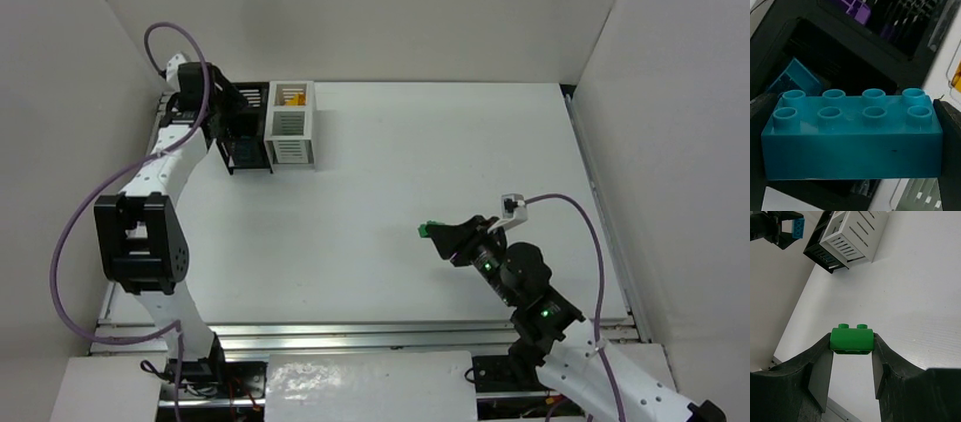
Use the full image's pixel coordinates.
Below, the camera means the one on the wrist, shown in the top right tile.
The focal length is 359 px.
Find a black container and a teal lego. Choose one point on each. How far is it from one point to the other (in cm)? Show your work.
Black container: at (759, 53), depth ~ 18.3 cm
Teal lego: at (852, 140), depth ~ 12.2 cm
Difference across the image ~ 5.9 cm
Depth difference = 18.3 - 12.2 = 6.1 cm
Total distance = sqrt(difference across the image**2 + depth difference**2) = sqrt(5.9**2 + 6.1**2) = 8.5 cm
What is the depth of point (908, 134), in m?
0.12
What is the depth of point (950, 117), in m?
0.12
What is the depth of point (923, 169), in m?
0.13
